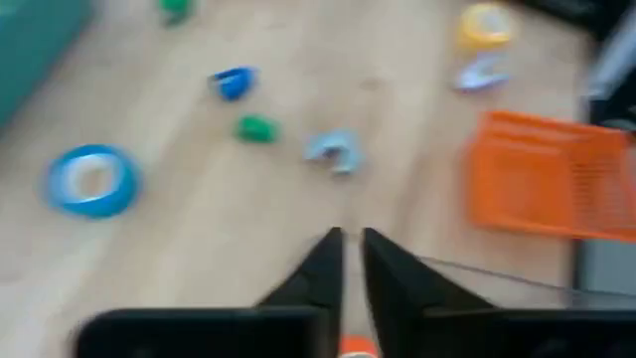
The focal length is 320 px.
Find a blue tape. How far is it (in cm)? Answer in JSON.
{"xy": [104, 205], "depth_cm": 26.2}
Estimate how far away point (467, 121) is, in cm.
36.3
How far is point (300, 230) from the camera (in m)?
0.299
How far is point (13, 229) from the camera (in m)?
0.267
